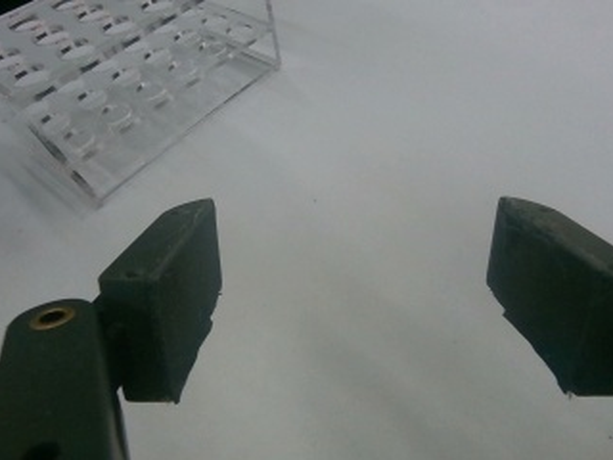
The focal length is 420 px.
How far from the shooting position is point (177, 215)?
0.092 m

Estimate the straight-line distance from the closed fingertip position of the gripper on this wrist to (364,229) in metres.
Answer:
0.095

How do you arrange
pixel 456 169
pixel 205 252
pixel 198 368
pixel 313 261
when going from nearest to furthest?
pixel 205 252 < pixel 198 368 < pixel 313 261 < pixel 456 169

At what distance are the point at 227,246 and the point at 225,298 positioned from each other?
28 mm

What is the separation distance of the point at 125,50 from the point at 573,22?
0.969 feet

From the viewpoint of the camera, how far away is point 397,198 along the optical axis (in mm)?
214

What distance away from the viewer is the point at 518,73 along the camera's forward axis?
0.260 metres

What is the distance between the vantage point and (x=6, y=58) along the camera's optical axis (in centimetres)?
20.6

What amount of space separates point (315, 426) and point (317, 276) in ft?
0.210

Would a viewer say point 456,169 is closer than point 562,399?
No

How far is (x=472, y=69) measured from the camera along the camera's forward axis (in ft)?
0.879

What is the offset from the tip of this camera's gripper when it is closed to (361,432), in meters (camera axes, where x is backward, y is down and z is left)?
(-0.041, 0.068, -0.006)

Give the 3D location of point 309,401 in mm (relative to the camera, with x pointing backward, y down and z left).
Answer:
(-162, 67, -1)

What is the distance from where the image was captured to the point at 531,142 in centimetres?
22.5

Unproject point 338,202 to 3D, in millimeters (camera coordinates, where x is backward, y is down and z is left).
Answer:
(-217, -15, -17)

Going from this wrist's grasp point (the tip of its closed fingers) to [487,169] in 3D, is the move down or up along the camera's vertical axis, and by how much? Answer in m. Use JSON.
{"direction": "up", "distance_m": 0.039}

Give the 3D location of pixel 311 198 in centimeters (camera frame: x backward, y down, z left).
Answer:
(-22.1, -1.7, -0.3)

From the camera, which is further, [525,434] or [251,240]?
[251,240]

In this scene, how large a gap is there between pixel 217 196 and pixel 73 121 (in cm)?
7.6

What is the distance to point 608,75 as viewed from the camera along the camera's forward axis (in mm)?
249

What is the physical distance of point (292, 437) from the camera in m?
0.155

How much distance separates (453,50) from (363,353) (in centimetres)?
22.1

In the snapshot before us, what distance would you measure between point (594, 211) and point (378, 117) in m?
0.126

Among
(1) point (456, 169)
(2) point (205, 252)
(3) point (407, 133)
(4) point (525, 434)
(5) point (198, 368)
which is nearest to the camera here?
(2) point (205, 252)

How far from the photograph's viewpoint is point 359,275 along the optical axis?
191mm

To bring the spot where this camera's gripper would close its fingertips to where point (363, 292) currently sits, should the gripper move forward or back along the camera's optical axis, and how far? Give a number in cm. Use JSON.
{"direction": "forward", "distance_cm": 7.4}

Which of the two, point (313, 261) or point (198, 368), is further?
point (313, 261)
